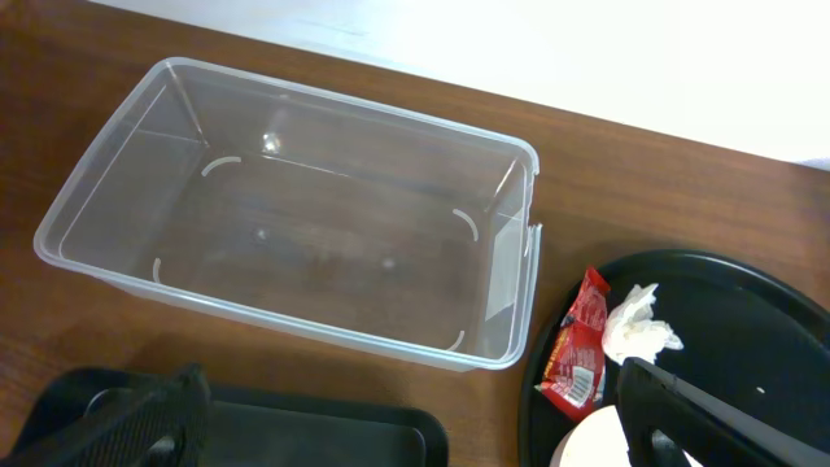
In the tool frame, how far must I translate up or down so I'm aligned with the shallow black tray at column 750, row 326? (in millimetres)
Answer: 185 millimetres down
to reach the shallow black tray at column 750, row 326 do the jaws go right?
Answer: yes
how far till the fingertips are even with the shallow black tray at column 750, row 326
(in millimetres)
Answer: 252 millimetres
